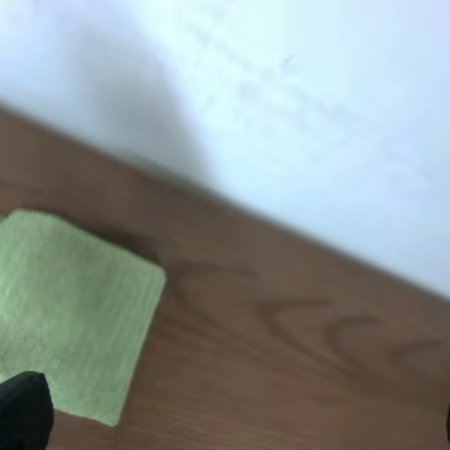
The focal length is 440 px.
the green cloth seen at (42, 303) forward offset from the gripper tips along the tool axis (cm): 19.8
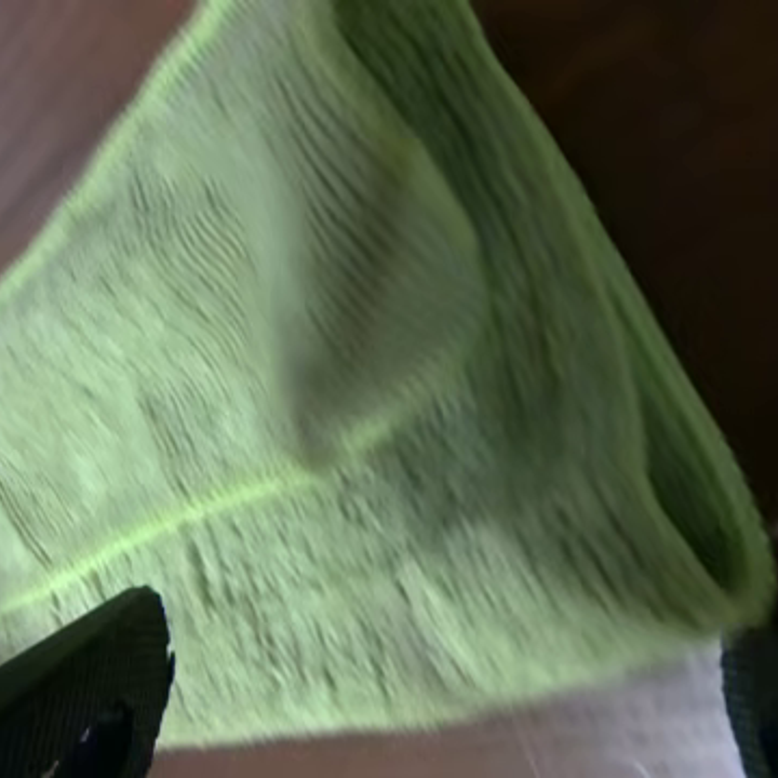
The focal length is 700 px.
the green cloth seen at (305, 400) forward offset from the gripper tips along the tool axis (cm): 3.5
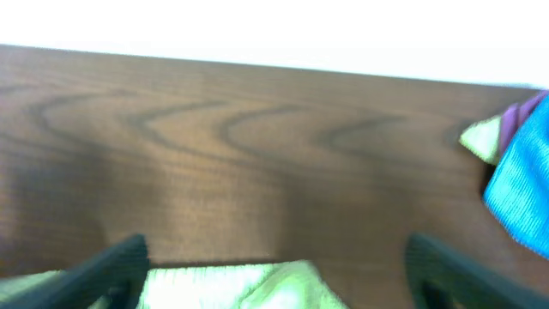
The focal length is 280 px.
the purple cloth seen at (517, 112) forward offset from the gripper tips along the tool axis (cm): 18.5
